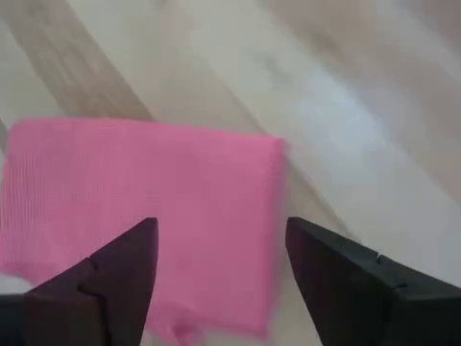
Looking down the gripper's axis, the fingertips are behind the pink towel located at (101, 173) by 2.5 inches.
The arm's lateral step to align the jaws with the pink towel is 2.4 inches to the left.
